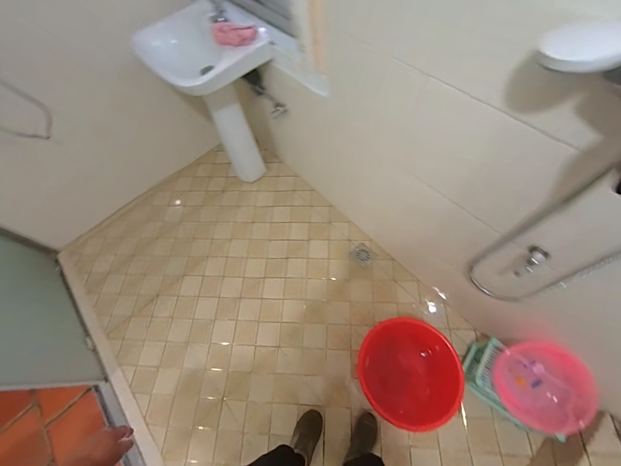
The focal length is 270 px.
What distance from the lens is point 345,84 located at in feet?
3.10

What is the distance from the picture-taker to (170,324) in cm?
129.8

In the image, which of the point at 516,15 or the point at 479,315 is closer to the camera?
the point at 516,15

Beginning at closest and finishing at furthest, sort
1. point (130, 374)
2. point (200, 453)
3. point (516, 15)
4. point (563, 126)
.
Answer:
point (563, 126)
point (516, 15)
point (200, 453)
point (130, 374)

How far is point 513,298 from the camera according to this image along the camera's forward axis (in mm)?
797

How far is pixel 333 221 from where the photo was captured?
4.810ft

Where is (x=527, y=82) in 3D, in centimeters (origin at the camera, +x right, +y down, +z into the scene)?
(41.4, -28.7, 52.3)

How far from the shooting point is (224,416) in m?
1.14

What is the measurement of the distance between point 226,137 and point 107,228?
855mm

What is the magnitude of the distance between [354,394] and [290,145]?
116.3cm

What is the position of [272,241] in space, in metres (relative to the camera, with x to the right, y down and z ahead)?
(-0.199, 0.047, 1.450)

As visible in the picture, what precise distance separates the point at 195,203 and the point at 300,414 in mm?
1211

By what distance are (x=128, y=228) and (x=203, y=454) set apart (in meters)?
1.18

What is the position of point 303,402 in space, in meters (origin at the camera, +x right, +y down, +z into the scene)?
(-0.031, 0.703, 1.136)

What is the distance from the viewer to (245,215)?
1.54 m

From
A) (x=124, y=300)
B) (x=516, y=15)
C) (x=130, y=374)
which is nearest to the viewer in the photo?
(x=516, y=15)

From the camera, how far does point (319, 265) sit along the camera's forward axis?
137.1 centimetres

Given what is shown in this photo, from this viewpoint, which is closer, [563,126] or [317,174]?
[563,126]

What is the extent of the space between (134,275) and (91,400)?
26.05 inches

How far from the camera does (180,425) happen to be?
1122 millimetres

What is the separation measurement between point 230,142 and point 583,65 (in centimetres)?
142.8

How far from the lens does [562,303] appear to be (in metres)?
0.96
